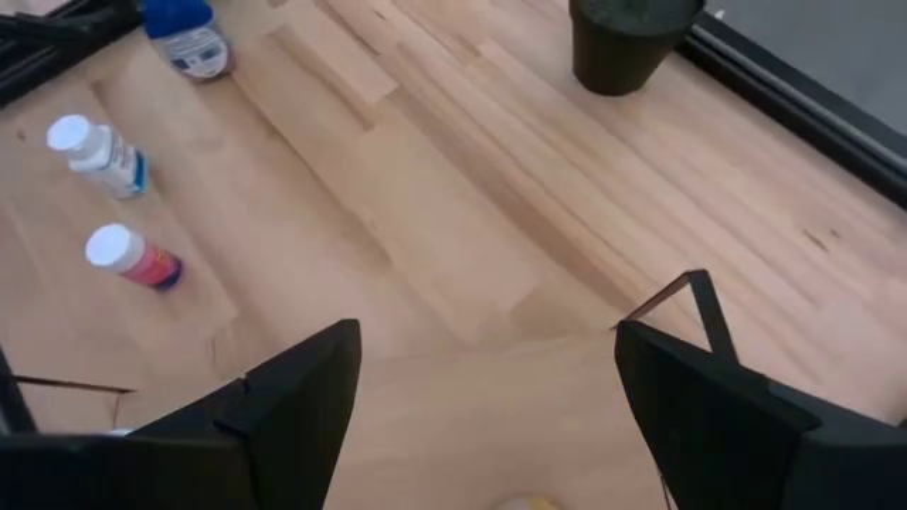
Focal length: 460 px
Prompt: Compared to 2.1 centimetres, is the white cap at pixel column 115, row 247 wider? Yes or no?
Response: yes

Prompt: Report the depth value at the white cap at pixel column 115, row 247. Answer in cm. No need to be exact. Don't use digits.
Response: thirty-eight centimetres

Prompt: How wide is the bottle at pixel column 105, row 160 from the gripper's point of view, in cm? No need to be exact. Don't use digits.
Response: five centimetres

